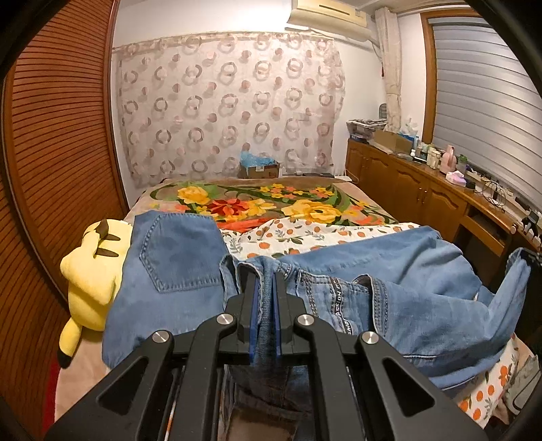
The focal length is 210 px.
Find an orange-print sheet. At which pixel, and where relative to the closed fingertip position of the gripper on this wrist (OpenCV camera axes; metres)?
[305,237], offset (0.073, -0.016, 0.265)

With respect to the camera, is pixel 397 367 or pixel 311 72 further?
pixel 311 72

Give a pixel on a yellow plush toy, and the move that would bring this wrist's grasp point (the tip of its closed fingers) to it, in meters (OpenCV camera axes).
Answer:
(91,271), offset (-0.437, 0.075, 0.249)

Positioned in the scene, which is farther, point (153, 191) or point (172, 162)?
point (172, 162)

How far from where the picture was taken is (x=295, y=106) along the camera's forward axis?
1.713 m

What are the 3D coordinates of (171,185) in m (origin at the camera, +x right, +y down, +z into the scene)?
(-0.571, -0.252, 1.153)

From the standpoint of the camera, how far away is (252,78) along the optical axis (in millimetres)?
1527

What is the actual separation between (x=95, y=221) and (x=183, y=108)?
52.72 inches

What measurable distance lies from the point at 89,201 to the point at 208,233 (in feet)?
2.569

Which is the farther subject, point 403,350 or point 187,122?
point 187,122

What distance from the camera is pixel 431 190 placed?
42.35 inches

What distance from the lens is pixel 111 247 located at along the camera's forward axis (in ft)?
1.654

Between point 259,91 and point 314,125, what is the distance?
62.1 cm

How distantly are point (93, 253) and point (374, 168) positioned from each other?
1.996 meters

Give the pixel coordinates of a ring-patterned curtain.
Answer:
(223, 112)

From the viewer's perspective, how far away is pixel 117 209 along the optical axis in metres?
0.916

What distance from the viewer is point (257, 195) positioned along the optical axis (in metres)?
1.144

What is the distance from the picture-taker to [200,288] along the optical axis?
0.235 metres

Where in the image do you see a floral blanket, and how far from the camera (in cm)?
(257, 200), 109.7 cm

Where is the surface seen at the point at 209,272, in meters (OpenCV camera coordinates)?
(-0.072, 0.057, 0.255)

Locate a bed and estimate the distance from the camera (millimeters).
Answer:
[366,207], 1091 millimeters

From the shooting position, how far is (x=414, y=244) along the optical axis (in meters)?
0.335

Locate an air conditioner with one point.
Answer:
(328, 13)
